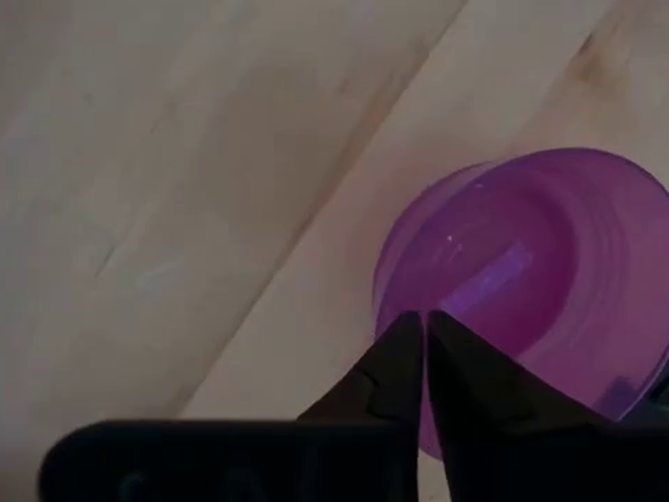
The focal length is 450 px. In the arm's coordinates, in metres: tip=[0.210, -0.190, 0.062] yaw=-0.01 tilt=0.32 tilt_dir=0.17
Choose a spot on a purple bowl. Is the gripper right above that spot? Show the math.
Purple bowl: pixel (538, 246)
Spot straight below the gripper: (354, 252)
Error right in the picture ~ 0.071 m
Error up in the picture ~ 0.001 m
Picture right, in the arm's axes = (cos(yaw), sin(yaw)) = (cos(-0.01), sin(-0.01)) = (1.000, -0.010)
Picture up, in the arm's axes = (-sin(yaw), cos(yaw)) = (0.010, 1.000)
Move = error right * picture right + error up * picture up = 0.071 * (1.000, -0.010) + 0.001 * (0.010, 1.000) = (0.071, 0.000) m
Goal = tip + move = (0.210, -0.190) + (0.071, 0.000) = (0.281, -0.190) m
Length of the move = sqrt(0.071**2 + 0.000**2) = 0.071 m
Lined up (within 0.02 m)? 0.071 >= 0.02, so no
